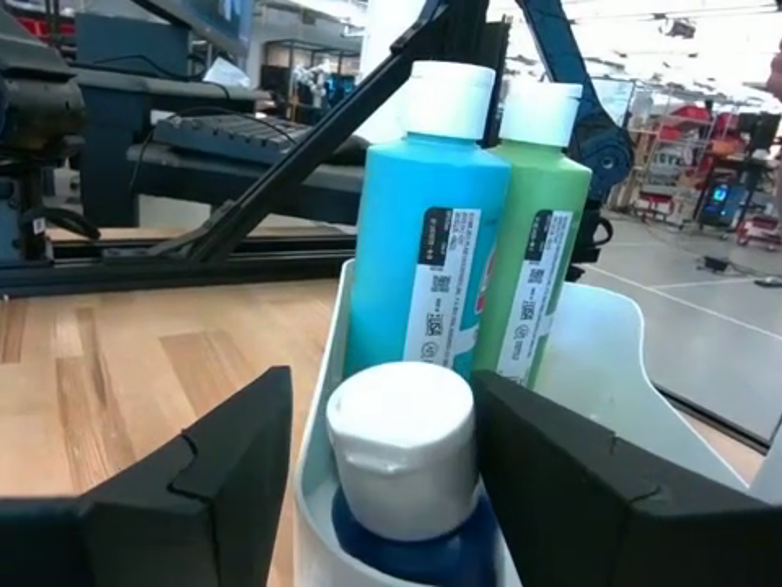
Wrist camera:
fingertips to the green bottle at column 548, row 193 = 0.067 m right, 0.026 m up and 0.095 m forward.
gripper lateral delta to the blue bottle at column 435, row 180 = 0.022 m right.
wrist-cam TCP alignment to the white cap at column 541, row 105 = 0.066 m right and 0.056 m up.
tool tip to the white cap at column 541, row 105 along axis = 0.110 m.
